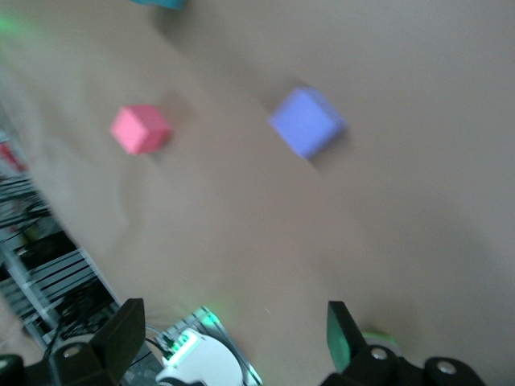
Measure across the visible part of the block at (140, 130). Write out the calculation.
Actual size ≈ 9.0 cm
Edges: (122, 107), (156, 149)
Apparent size = √((156 - 122)² + (149 - 107)²) = 54 px
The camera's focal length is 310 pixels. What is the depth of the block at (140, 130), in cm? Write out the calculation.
Distance from the camera = focal length × actual size / apparent size = 310 × 9.0 / 54 = 51.7 cm
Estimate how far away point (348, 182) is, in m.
0.437
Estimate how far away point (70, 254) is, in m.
1.373
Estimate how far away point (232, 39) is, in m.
0.456
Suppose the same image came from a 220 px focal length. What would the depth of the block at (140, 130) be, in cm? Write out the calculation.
Distance from the camera = focal length × actual size / apparent size = 220 × 9.0 / 54 = 36.7 cm
